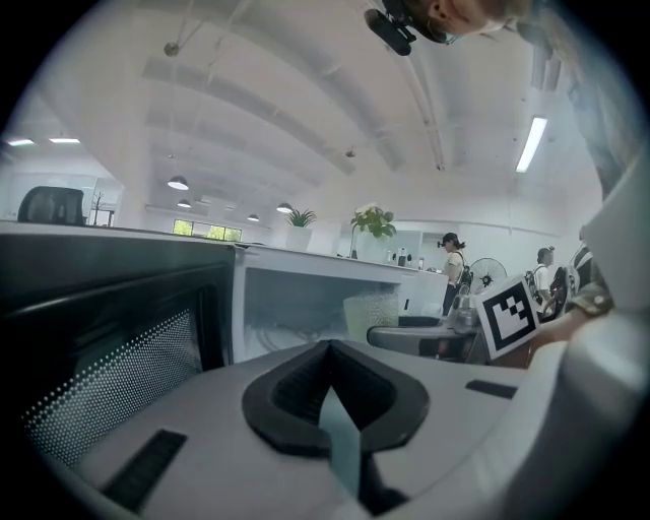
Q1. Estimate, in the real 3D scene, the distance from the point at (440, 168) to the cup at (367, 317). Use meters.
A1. Approximately 4.08 metres.

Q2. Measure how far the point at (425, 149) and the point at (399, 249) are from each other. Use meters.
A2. 2.45 metres or so.

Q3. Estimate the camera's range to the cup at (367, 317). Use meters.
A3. Somewhere near 0.19 metres.

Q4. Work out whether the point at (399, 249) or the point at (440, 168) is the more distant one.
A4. The point at (399, 249) is farther.

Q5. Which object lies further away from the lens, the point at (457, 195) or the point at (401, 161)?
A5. Farther: the point at (401, 161)

